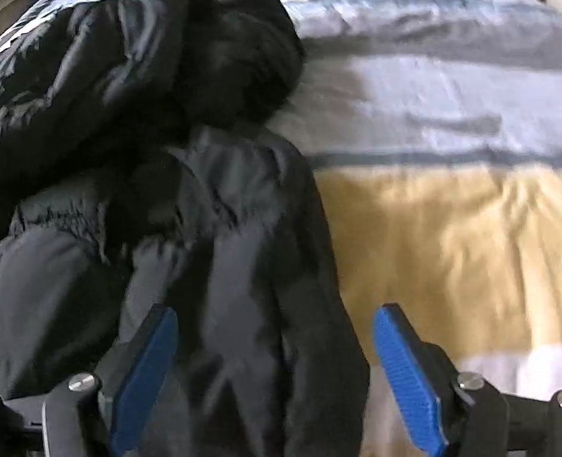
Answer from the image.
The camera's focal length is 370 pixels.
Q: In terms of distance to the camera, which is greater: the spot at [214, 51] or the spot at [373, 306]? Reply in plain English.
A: Given the spot at [214, 51] and the spot at [373, 306], the farther one from the lens is the spot at [214, 51].
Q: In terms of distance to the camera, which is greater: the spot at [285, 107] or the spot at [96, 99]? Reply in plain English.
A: Given the spot at [285, 107] and the spot at [96, 99], the farther one from the lens is the spot at [285, 107].
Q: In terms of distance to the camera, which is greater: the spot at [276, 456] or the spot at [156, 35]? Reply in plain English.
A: Given the spot at [276, 456] and the spot at [156, 35], the farther one from the lens is the spot at [156, 35].
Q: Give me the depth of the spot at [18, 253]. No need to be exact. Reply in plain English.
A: The camera sees the spot at [18, 253] at a depth of 23 cm.
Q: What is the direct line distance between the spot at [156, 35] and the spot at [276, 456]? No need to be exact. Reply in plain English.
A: As the crow flies, the spot at [156, 35] to the spot at [276, 456] is 34 cm.
